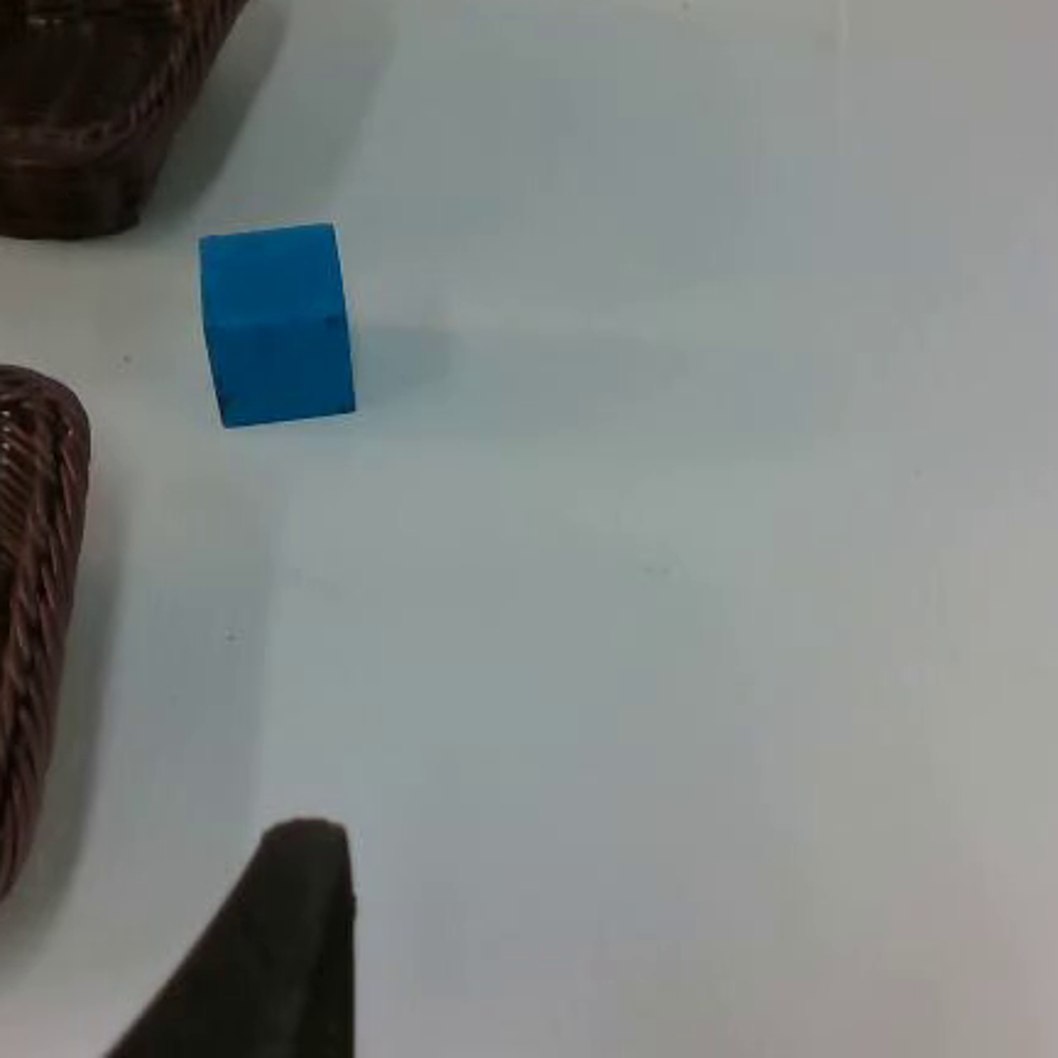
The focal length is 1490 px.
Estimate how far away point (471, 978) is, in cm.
40.0
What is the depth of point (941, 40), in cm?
67.4
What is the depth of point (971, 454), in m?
0.513
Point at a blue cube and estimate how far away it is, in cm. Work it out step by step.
Position in the image: (277, 334)
Endpoints: (265, 230), (286, 420)
Size in the image = √((286 − 265)² + (420 − 230)²) = 191 px
True size ≈ 6.7 cm
Distance from the camera = focal length × true size ÷ size in the image = 1490 × 6.7 ÷ 191 = 52.3 cm
